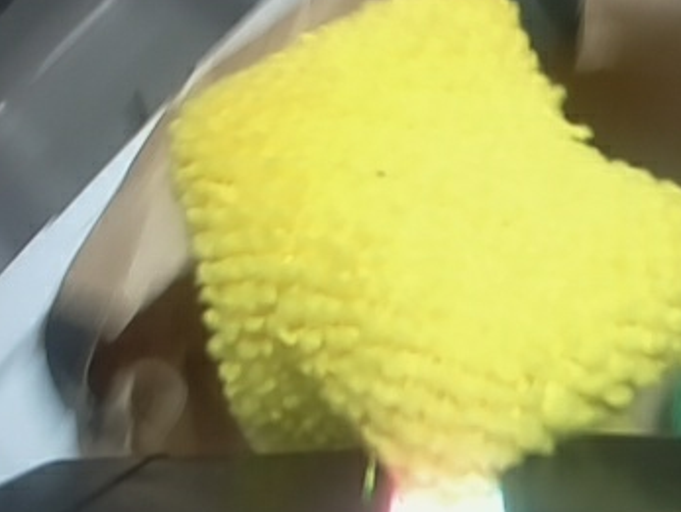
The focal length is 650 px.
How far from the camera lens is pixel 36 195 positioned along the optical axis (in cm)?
31.6

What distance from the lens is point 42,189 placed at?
31.6 centimetres

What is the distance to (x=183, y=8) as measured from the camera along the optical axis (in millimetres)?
310

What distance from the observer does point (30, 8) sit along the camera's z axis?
1.100 feet
